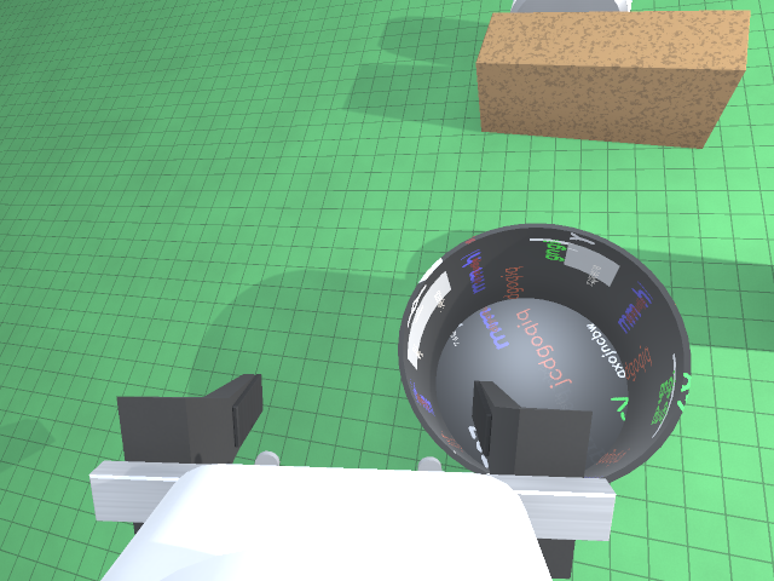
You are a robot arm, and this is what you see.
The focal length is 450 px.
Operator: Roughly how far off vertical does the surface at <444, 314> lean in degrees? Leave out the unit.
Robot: 3
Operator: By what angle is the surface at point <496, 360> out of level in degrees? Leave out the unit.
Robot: 0
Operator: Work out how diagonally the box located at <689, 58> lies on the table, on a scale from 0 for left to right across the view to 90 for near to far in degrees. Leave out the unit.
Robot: 19
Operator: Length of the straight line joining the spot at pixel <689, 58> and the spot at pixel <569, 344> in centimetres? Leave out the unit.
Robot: 19
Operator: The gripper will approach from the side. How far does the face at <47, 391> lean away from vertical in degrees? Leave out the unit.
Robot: 90
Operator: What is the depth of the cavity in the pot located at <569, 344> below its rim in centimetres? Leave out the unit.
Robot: 9
